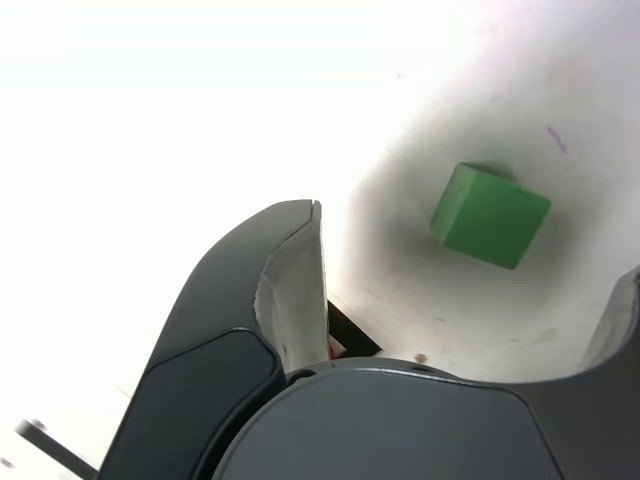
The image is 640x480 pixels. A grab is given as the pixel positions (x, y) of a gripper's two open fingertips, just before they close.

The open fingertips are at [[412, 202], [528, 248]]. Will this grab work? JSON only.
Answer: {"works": true}

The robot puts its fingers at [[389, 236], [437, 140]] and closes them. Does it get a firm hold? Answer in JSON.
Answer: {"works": false, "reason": "misses"}

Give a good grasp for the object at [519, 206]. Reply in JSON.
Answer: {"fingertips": [[411, 182], [543, 240]]}

